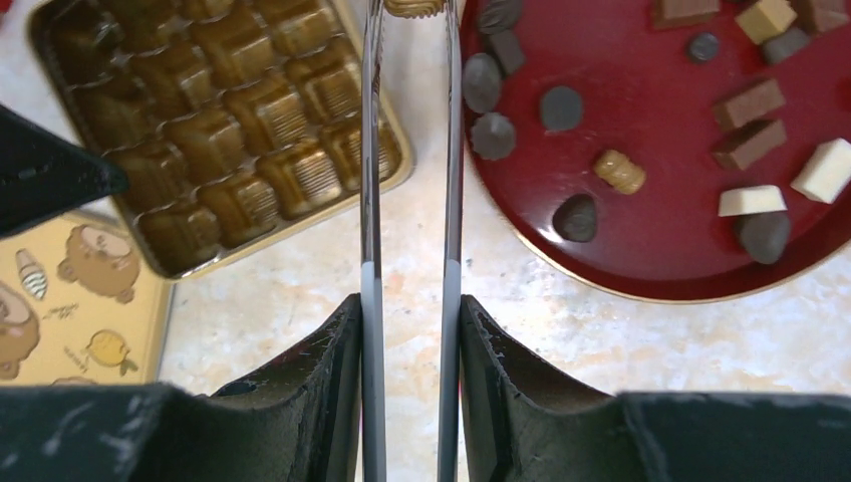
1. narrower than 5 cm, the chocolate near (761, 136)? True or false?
True
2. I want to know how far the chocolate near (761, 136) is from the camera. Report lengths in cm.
26.9 cm
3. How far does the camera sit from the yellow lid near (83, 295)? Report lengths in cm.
32.3 cm
